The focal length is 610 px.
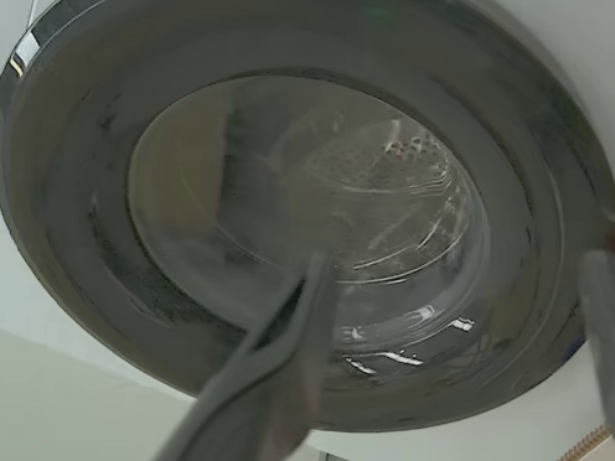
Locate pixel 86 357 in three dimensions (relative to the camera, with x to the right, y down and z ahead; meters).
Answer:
(-0.228, 0.134, 0.712)

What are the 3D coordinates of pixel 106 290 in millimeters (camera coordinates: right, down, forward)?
(-176, 54, 604)

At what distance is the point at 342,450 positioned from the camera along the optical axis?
755mm

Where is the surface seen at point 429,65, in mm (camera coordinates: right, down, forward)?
(76, -105, 381)

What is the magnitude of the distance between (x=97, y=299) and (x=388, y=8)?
39.1 cm

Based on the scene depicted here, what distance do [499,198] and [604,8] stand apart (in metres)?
0.152

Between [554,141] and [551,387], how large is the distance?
33.0cm

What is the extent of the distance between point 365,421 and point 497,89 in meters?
0.403

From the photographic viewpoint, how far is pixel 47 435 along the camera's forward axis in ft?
4.412

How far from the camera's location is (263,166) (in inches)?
21.58

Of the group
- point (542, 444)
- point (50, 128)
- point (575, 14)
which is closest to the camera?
point (575, 14)

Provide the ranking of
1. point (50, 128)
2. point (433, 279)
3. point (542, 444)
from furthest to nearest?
point (542, 444) → point (433, 279) → point (50, 128)

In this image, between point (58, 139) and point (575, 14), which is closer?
point (575, 14)

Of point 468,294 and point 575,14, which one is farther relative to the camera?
point 468,294

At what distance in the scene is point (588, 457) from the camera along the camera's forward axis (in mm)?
571

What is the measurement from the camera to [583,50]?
1.276 ft

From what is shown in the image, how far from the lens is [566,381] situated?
1.961 feet

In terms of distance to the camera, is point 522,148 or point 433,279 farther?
point 433,279

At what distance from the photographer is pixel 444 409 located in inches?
23.91

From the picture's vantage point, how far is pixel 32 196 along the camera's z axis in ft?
1.735

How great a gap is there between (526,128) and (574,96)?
3.7 cm

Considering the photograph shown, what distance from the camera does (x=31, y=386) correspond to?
1385 millimetres

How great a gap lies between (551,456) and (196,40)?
0.594 m
